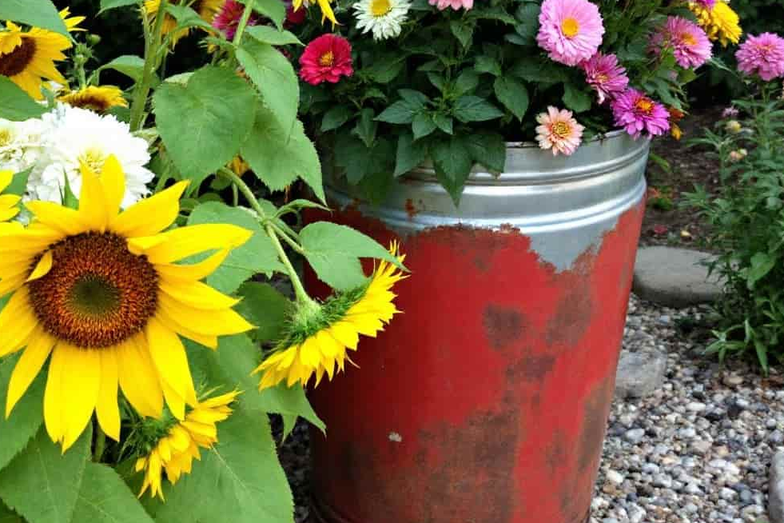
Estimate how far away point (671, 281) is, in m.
3.398
